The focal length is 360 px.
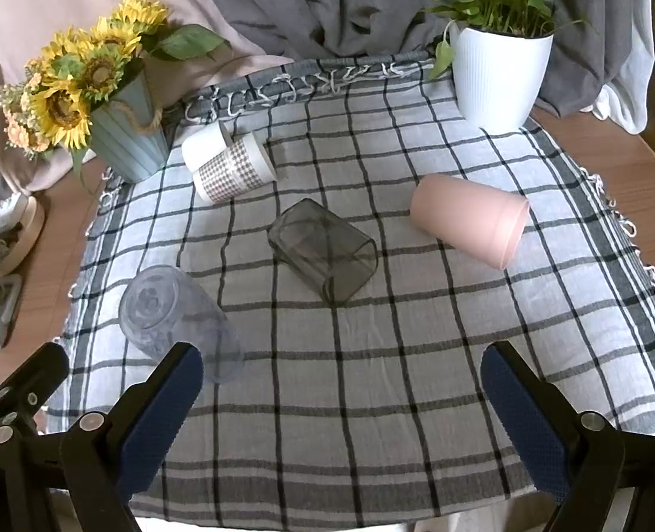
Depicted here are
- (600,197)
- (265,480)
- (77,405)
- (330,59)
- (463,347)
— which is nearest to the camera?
(265,480)

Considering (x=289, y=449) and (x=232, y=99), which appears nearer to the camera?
(x=289, y=449)

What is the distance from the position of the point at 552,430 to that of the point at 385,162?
0.421 meters

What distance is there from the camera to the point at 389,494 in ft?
0.813

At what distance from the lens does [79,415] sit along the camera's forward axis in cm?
32.4

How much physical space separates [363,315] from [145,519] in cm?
30.9

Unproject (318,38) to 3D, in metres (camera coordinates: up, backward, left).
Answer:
(0.367, -0.503, 0.018)

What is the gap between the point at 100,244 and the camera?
1.515ft

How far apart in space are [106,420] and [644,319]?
426 mm

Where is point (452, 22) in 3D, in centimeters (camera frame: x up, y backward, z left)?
(29.8, -35.3, -15.3)

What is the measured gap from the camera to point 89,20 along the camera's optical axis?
395 millimetres

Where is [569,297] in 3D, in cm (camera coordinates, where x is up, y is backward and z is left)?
(-3.6, -30.3, -24.0)

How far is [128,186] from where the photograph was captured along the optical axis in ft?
1.734

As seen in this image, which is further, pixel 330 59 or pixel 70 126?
pixel 330 59

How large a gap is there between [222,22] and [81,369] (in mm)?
585

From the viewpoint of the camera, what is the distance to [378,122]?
1.621 ft

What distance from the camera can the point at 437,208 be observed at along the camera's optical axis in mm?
332

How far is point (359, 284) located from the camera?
14.07 inches

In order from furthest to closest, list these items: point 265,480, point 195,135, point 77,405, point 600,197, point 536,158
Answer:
point 195,135 → point 536,158 → point 600,197 → point 77,405 → point 265,480

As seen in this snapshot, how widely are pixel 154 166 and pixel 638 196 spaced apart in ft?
2.387

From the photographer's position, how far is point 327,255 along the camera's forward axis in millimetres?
326

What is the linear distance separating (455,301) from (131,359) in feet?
1.146

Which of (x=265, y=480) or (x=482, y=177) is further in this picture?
(x=482, y=177)
